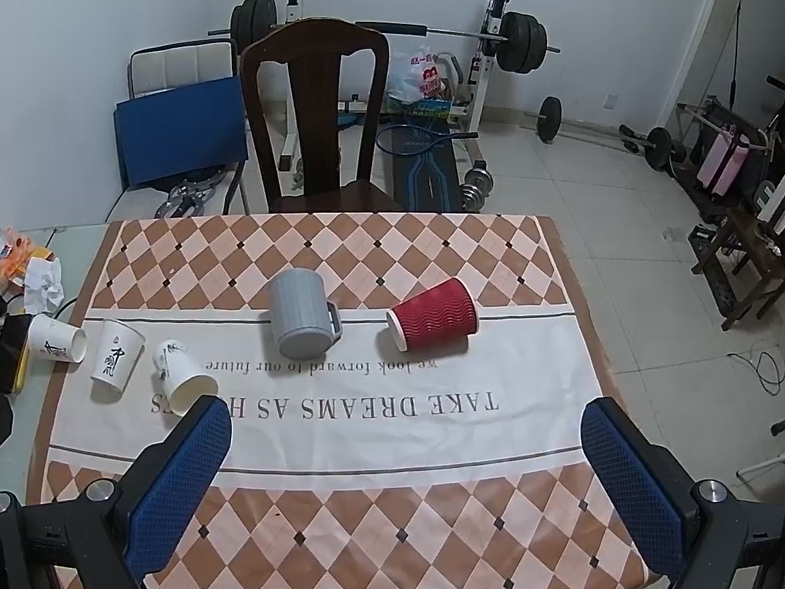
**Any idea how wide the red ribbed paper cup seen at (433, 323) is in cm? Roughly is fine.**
8 centimeters.

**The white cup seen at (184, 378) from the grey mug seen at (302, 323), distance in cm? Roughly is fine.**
17 centimeters.

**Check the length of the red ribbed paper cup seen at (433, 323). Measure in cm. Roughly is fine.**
12 centimeters.

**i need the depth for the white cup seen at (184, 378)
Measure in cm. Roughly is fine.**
47 centimeters.

